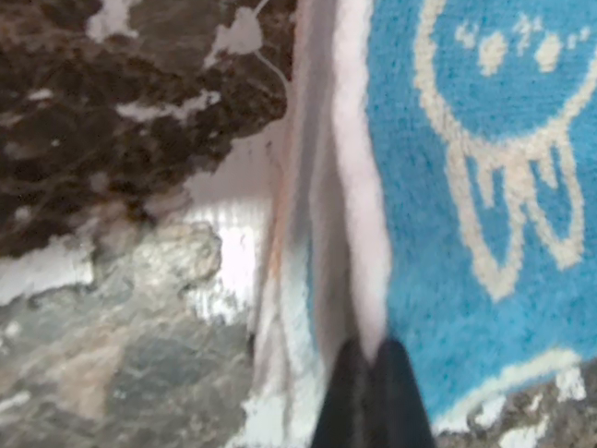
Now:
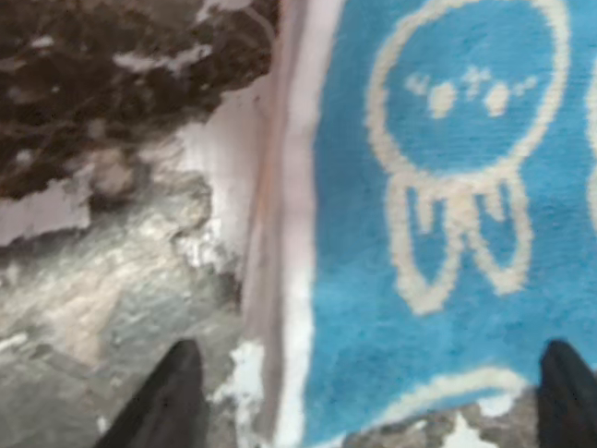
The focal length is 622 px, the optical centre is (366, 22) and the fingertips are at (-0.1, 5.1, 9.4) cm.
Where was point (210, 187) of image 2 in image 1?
[220, 237]
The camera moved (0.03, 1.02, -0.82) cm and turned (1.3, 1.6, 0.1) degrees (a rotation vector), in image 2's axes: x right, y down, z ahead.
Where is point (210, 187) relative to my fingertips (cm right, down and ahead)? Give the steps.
Same point in image 1: (220, 237)
Lens distortion: small
With the camera's turn undone = (220, 237) rotated by (-1.3, -1.6, -0.1) degrees = (201, 255)
Parallax in y = 255 - 187 = 68 px
Pixels from centre = 255 - 22 = 233 px
Depth = (focal length * move down - pixels from centre * move ahead) / parallax = (622 * 1.02 - 233 * (-0.82)) / 68 = (634.44 - (-191.06)) / 68 = 825.5 / 68 = 12.1 cm
Right of the camera ≈ -3.0 cm
Down from the camera ≈ 3.0 cm
From the fingertips = (right, down, depth) - fingertips = (-3.0, 3.0, 12.1) - (-0.1, 5.1, 9.4) = (-2.9, -2.1, 2.7) cm
Between the fingers? no
